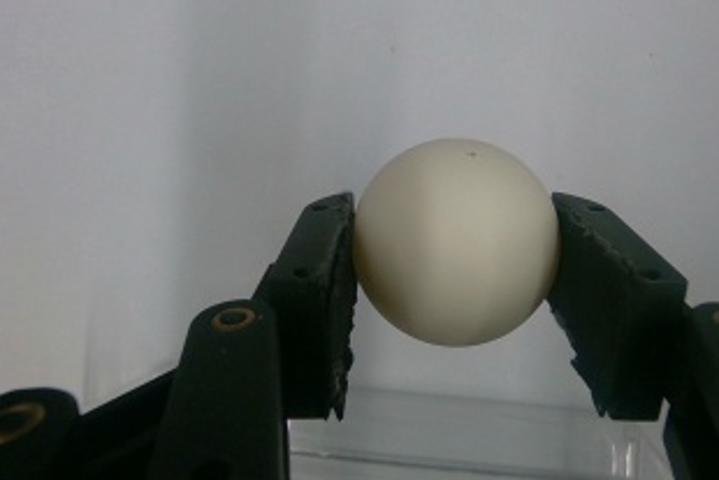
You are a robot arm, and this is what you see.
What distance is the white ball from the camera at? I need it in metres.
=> 0.077
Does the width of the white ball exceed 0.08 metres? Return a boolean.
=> false
